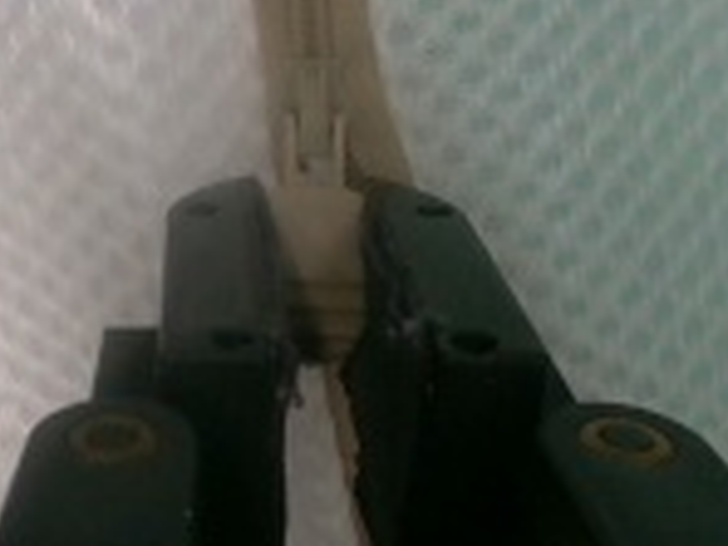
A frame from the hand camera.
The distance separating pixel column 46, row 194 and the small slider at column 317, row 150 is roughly 38 millimeters.
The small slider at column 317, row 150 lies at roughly 107 millimeters from the camera.
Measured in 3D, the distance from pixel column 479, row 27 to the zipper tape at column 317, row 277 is 48 millimeters.
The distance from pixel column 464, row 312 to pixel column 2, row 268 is 67 millimeters.
